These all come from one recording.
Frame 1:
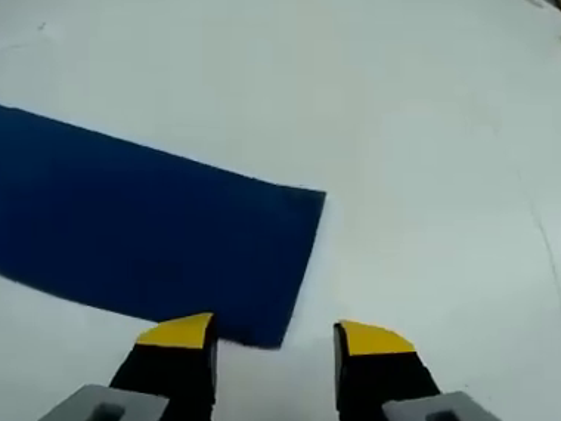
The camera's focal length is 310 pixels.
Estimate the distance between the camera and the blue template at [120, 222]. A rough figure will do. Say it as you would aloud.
Sixteen centimetres
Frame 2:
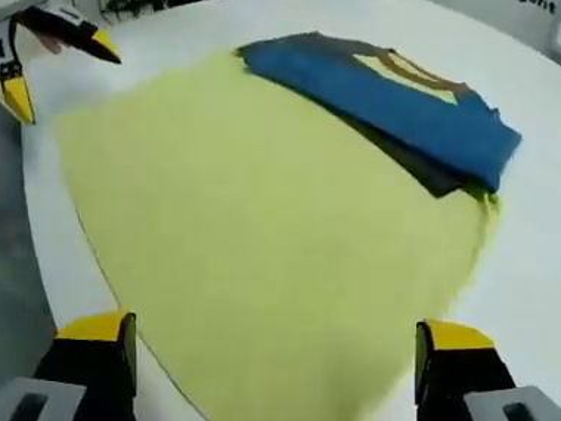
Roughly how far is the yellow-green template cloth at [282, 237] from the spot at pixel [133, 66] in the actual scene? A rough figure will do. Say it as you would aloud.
Thirty-two centimetres
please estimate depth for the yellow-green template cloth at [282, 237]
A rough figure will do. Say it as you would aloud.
Nineteen centimetres
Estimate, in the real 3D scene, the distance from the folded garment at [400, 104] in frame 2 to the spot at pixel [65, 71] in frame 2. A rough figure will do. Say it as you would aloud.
Forty-six centimetres
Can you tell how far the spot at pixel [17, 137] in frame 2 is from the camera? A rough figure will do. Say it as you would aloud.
Twenty-five centimetres
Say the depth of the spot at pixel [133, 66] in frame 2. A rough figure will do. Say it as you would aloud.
Thirty-five centimetres
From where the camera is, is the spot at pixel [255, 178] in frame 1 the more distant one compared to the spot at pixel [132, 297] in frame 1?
Yes
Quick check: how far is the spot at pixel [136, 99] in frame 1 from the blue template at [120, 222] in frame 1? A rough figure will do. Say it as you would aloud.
Ten centimetres
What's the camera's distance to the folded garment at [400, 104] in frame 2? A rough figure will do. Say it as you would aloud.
Twenty-nine centimetres
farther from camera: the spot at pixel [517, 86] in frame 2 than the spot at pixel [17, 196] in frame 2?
Yes
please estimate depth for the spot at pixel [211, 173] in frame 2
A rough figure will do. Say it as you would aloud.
Twenty-two centimetres
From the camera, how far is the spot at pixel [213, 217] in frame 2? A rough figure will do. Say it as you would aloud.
Twenty centimetres
